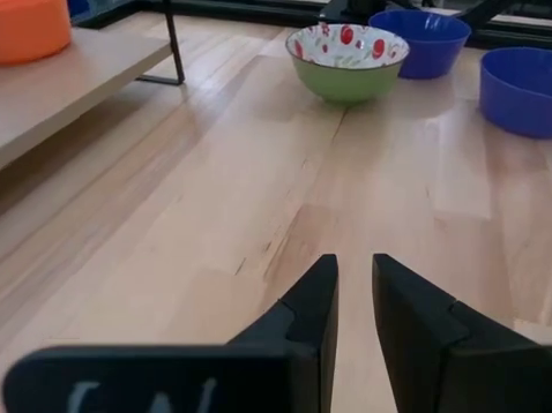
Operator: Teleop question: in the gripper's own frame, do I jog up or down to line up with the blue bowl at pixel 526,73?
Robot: Up
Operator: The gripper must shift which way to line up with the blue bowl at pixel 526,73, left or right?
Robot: Right
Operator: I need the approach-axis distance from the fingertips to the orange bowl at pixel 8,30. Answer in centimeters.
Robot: 24.1 cm
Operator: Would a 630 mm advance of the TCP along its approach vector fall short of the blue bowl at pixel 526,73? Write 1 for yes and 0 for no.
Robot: 0
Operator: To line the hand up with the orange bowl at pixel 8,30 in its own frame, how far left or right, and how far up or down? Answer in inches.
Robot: Left 10.7 in, up 3.5 in
